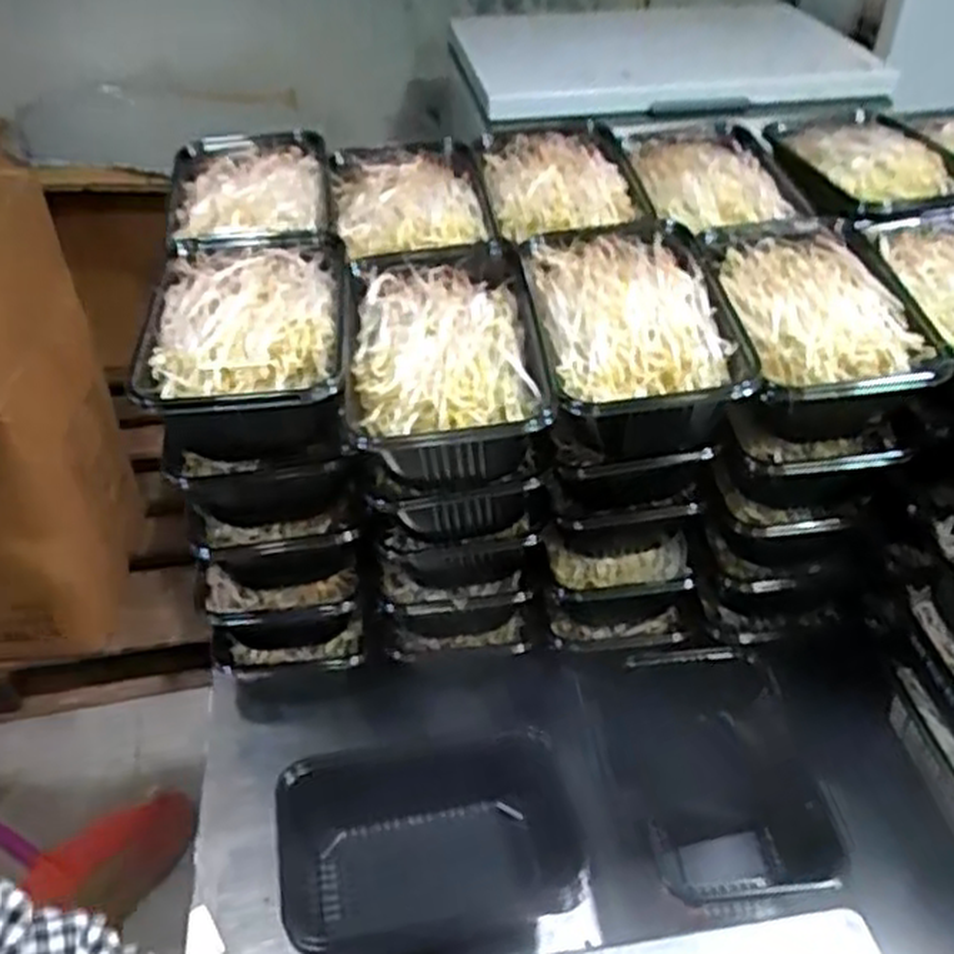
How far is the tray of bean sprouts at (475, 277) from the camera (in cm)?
57.1
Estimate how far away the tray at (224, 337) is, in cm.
57.8
